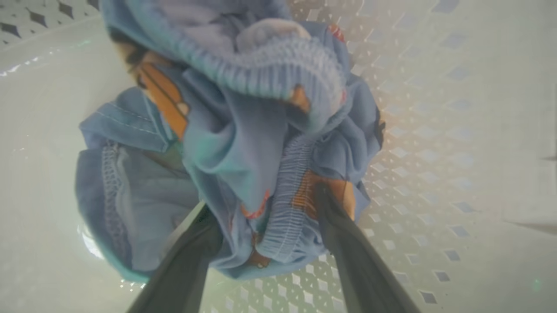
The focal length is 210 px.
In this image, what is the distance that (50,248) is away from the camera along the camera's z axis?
0.398ft

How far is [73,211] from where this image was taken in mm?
129

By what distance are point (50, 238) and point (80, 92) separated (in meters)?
0.091

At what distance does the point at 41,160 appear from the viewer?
0.113 meters

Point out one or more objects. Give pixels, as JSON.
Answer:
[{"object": "clothes", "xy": [243, 131]}]

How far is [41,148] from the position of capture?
4.40 inches

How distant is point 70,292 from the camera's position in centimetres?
13.0

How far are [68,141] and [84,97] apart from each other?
0.090 feet

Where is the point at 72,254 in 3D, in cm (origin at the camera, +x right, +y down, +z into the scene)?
(-13.3, 6.7, 13.0)

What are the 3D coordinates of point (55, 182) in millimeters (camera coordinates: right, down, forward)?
(-132, 19, 119)

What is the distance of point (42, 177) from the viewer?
0.116 metres

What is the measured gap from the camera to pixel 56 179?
0.392 ft

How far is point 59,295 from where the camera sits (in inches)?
4.96
